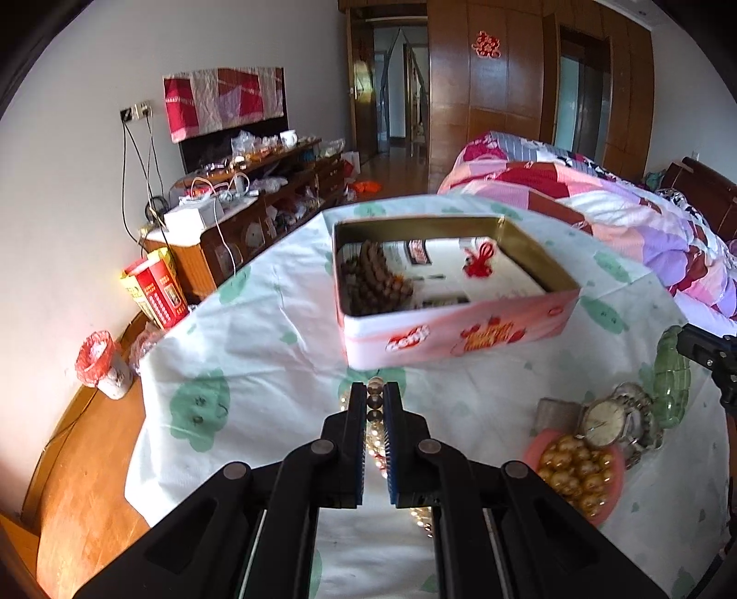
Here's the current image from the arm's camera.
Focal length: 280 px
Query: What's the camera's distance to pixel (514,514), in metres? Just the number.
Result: 0.049
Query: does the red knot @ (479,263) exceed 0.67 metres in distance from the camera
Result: No
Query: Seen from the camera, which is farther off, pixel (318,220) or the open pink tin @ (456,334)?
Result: pixel (318,220)
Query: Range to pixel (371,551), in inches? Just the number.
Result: 4.0
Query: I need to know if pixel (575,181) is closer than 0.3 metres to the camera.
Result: No
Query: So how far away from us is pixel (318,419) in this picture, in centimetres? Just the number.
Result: 16.4
